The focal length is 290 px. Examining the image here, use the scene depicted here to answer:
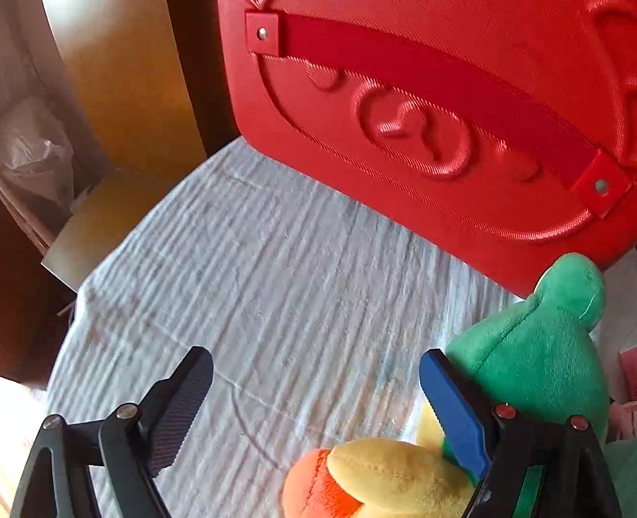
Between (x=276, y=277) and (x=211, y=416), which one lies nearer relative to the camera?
(x=211, y=416)

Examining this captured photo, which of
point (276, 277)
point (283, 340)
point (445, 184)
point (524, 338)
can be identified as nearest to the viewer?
point (524, 338)

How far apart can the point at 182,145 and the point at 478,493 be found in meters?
0.489

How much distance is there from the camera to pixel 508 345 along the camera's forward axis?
0.272ft

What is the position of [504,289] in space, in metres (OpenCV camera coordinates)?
(0.141, 0.022, 0.190)

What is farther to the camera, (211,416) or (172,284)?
(172,284)

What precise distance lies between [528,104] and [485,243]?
0.089 m

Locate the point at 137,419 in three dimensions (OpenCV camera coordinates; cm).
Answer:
(-5.1, 4.5, 6.2)

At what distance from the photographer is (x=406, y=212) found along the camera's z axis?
0.179 m

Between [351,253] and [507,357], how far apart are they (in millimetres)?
132

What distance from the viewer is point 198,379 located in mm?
93

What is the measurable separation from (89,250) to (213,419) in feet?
1.508

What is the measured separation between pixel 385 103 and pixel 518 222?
0.298 ft

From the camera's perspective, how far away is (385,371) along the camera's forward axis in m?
0.161

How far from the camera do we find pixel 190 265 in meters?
0.191

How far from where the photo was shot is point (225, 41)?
14.0 cm

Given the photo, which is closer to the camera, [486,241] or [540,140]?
[540,140]

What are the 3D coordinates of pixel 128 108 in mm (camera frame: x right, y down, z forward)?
(-303, -247, 351)

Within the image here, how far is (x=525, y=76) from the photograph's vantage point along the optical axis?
0.076 m

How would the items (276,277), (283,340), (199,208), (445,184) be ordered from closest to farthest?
1. (445,184)
2. (283,340)
3. (276,277)
4. (199,208)

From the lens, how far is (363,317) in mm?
177

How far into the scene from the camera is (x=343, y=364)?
0.532 ft
